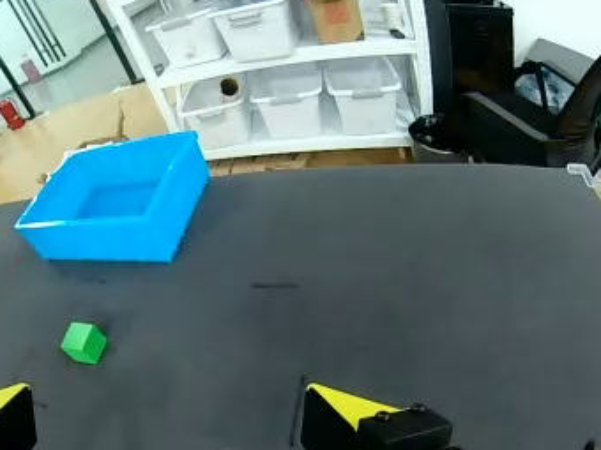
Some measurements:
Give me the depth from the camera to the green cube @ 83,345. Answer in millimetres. Its depth is about 289 mm.
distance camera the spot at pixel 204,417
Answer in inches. Maybe 10.2 in.
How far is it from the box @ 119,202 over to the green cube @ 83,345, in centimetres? 26.1 cm
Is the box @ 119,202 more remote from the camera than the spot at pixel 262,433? Yes
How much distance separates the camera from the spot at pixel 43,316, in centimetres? About 35.5 cm.
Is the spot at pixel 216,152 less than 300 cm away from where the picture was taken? Yes
